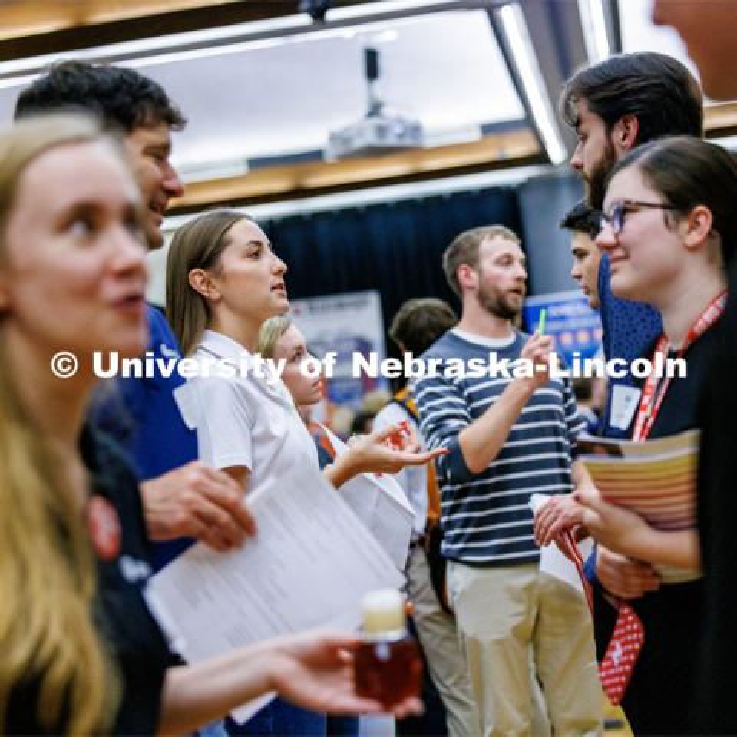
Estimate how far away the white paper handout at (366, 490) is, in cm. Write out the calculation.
Edges: (321, 427), (410, 541)
Real size ≈ 34.6 cm
Apparent size = √((410 - 321)² + (541 - 427)²) = 145 px
Focal length ≈ 1130 px
Depth = focal length · real size / apparent size = 1130 · 34.6 / 145 = 269.6 cm
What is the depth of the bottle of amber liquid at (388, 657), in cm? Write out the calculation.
Edges: (388, 588), (388, 711)
Real size ≈ 12.6 cm
Apparent size = 711 - 588 = 123 px
Depth = focal length · real size / apparent size = 1130 · 12.6 / 123 = 115.8 cm
